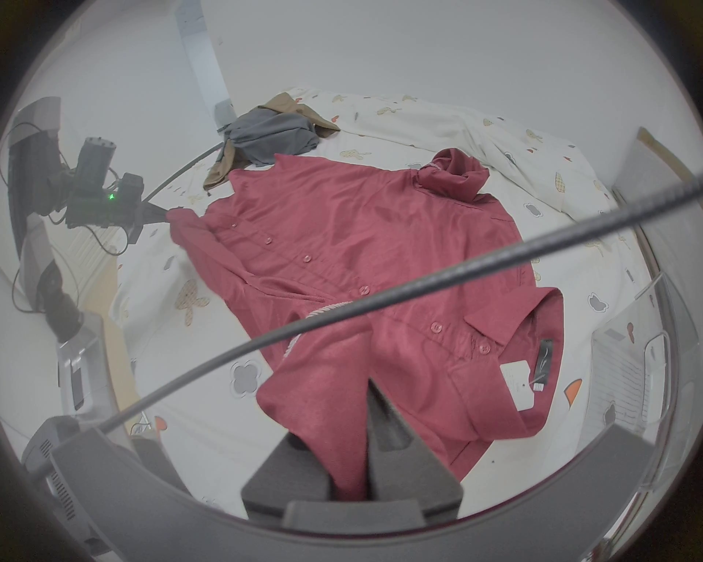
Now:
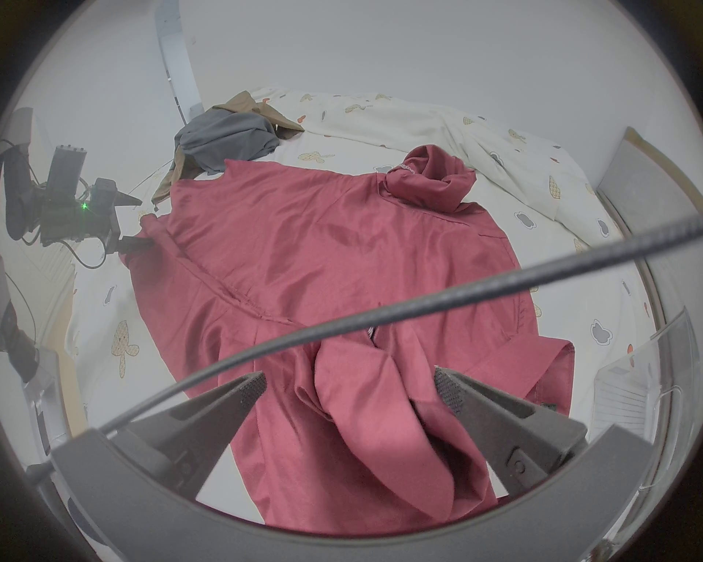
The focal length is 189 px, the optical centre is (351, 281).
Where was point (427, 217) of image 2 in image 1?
[450, 204]
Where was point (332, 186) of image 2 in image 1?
[375, 179]
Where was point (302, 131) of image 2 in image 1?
[338, 130]
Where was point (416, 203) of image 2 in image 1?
[442, 193]
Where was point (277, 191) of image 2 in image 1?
[330, 181]
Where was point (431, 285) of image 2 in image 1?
[453, 250]
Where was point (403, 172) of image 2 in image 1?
[432, 169]
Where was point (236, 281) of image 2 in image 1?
[304, 245]
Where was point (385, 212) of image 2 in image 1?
[418, 199]
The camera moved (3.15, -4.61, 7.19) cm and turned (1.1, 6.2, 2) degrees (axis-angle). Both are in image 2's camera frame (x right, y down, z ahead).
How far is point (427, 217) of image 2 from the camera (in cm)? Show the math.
Same point in image 1: (450, 204)
Lens distortion: too large to triangulate
Depth by eye ~ 23.0 cm
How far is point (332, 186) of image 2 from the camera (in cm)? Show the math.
Same point in image 1: (375, 179)
Lens distortion: too large to triangulate
Depth by eye ~ 27.4 cm
